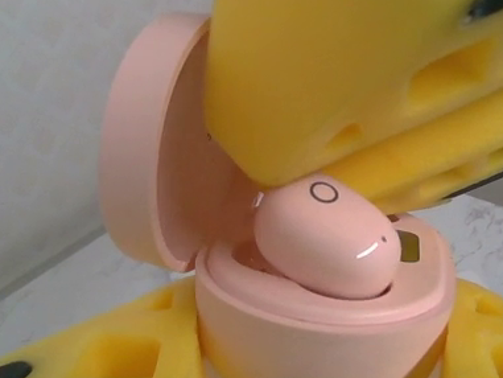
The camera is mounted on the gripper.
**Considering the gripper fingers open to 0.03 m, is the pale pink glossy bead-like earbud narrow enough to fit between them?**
Yes.

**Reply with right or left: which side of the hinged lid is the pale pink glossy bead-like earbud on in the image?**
right

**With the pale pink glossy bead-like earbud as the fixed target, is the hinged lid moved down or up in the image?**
down

